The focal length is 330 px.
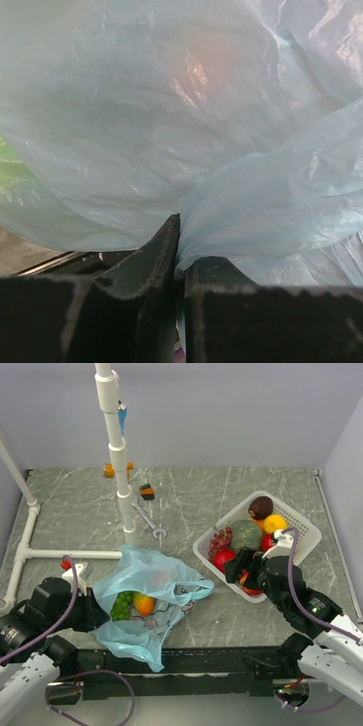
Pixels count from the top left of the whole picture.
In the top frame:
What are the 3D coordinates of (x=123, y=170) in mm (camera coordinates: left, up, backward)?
(39, 7, -225)

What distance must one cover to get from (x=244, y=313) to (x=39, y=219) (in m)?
0.23

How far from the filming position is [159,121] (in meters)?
0.24

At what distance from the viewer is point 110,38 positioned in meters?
0.22

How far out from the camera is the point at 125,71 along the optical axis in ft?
0.74

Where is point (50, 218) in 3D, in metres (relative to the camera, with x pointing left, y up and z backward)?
(0.092, -0.026, -0.235)

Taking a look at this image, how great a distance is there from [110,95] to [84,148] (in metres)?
0.04

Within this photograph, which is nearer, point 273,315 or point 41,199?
point 273,315

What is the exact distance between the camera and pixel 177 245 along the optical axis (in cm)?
11.7

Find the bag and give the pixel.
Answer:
(242, 113)

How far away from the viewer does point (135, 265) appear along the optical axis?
8.9cm

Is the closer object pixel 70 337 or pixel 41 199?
pixel 70 337

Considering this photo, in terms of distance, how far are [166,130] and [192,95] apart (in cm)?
3.2

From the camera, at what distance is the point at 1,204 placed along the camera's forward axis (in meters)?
0.22

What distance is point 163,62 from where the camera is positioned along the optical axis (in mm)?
232

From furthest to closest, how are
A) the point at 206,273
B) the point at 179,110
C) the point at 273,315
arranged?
1. the point at 179,110
2. the point at 206,273
3. the point at 273,315

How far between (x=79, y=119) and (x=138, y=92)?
0.04 m

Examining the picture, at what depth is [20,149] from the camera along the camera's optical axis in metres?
0.21
